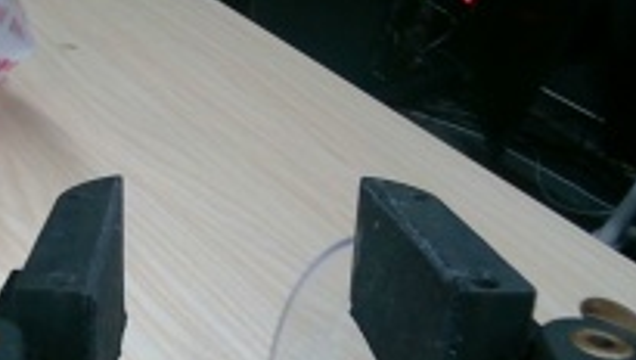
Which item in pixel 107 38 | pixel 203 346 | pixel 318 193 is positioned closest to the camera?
pixel 203 346

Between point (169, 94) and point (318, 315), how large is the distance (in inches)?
15.21

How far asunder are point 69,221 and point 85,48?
0.522m

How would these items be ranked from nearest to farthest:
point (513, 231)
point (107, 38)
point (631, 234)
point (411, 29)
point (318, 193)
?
point (318, 193) < point (513, 231) < point (107, 38) < point (631, 234) < point (411, 29)

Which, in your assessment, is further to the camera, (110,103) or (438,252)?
(110,103)

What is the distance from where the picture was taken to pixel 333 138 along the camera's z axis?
561 mm

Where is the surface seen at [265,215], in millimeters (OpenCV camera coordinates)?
(-36, 24, 448)

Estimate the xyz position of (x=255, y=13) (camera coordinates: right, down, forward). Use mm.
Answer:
(-165, -430, 1755)

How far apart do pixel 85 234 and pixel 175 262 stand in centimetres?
31.2

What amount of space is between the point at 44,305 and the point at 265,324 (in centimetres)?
30.9

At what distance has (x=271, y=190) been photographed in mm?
474

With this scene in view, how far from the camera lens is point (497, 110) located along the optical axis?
1.893 meters

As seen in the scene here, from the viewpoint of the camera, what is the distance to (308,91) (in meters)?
0.618

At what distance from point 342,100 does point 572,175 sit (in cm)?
159.2

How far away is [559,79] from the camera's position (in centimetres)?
220.1

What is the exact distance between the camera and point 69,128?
459 mm

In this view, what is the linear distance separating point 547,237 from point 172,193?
0.918 feet

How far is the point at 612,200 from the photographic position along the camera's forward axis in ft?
6.470

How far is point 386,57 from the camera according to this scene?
1.949 meters

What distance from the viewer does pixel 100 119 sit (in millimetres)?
481

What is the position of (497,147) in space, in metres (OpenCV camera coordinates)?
(0.446, -0.082, 1.850)

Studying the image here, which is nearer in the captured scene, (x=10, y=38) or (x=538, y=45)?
(x=10, y=38)

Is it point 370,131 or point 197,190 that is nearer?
point 197,190
